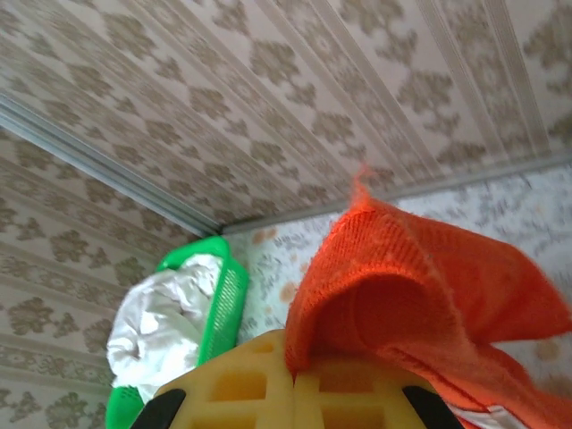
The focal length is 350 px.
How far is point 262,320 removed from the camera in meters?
0.653

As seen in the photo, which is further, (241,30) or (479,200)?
(479,200)

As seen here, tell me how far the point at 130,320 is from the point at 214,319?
0.660 ft

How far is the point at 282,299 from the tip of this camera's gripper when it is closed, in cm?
56.3

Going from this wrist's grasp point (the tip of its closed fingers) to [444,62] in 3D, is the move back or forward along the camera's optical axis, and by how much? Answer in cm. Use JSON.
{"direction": "forward", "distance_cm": 29.9}

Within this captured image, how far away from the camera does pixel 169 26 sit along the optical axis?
43.1 cm

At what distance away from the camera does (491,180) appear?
19.32 inches

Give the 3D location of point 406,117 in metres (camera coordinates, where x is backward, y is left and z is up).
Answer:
(-0.475, -0.161, 0.132)

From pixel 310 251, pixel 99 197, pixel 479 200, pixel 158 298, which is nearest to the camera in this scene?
pixel 479 200

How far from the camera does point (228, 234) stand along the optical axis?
34.51 inches

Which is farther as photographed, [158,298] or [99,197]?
[99,197]

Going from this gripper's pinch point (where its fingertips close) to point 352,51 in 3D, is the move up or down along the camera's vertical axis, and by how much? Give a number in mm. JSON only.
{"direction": "up", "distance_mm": 226}

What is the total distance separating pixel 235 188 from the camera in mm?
754

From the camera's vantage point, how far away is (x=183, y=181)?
0.776 metres

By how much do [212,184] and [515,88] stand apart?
0.566 meters

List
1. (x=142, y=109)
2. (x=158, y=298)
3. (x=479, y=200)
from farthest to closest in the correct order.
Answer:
1. (x=158, y=298)
2. (x=142, y=109)
3. (x=479, y=200)

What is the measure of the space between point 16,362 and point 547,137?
2.979 ft

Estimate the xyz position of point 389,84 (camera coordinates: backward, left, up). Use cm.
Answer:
(-43.5, -12.6, 16.3)

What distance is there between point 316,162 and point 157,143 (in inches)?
12.11

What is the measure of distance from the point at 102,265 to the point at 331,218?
0.494 metres

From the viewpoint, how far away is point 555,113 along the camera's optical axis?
41.6cm

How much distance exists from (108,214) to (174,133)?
0.279 m

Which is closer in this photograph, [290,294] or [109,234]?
[290,294]

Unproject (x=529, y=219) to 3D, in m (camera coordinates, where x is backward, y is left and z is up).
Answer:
(-0.432, -0.301, -0.007)

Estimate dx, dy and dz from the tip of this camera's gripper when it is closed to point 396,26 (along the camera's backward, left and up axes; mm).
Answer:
(-276, -114, 236)

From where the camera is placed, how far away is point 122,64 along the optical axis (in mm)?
505

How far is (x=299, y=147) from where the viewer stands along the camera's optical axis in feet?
1.912
